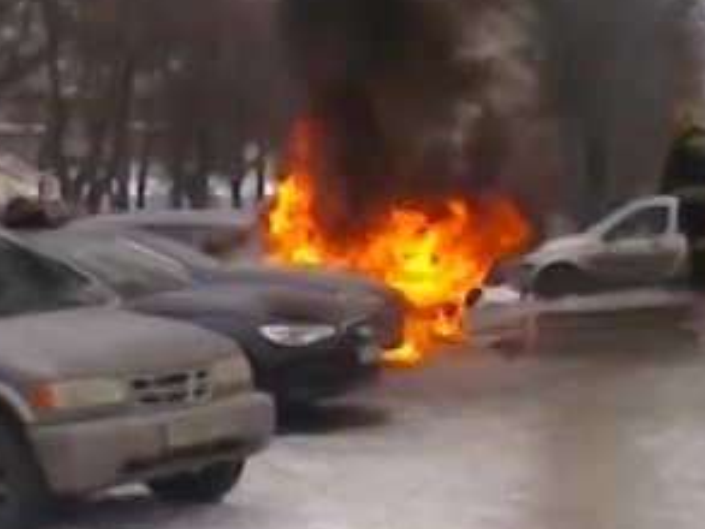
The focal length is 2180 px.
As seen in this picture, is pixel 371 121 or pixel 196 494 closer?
pixel 196 494

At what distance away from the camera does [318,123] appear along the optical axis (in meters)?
23.7

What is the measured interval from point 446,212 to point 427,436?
30.6 feet

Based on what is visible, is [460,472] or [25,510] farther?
[460,472]

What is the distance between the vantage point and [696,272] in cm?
2573

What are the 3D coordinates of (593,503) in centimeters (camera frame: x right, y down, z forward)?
(126, 125, 1145)

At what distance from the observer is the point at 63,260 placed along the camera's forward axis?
13.1 meters

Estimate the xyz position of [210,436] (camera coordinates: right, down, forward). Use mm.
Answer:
(-693, 839, 10662)

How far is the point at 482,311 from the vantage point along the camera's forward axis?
27182 mm

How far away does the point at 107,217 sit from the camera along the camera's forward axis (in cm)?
1882

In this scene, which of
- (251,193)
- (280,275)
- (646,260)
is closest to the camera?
(280,275)

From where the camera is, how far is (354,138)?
23.5 m

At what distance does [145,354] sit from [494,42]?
15.8 metres

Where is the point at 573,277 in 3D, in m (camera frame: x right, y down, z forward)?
(3.04, 0.18, 29.99)

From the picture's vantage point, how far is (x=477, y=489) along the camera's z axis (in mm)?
11961

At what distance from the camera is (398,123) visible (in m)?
23.7

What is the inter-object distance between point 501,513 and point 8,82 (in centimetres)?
3115

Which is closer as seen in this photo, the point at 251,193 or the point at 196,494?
the point at 196,494

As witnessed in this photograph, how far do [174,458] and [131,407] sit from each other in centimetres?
34

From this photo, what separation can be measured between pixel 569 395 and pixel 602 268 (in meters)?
13.8

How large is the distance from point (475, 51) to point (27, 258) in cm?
1374

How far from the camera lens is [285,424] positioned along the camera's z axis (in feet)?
48.8

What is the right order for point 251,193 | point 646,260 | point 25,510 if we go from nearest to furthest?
1. point 25,510
2. point 646,260
3. point 251,193
